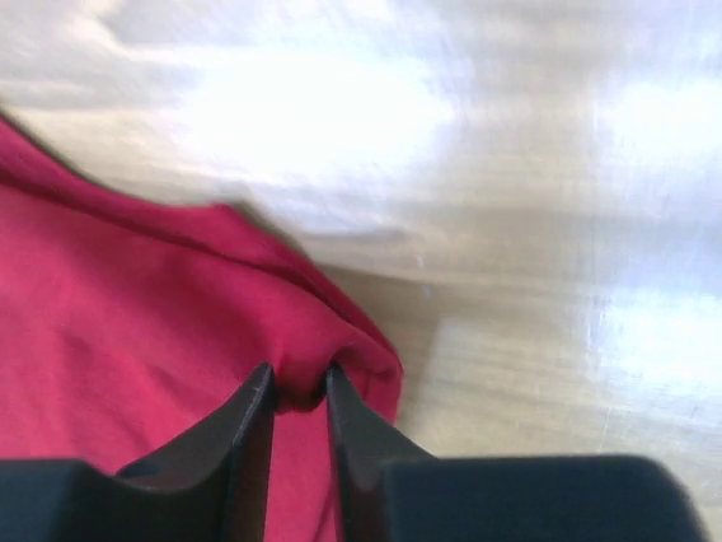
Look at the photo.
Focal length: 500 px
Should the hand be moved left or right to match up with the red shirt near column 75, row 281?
left
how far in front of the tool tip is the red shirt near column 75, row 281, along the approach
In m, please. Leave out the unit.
0.054
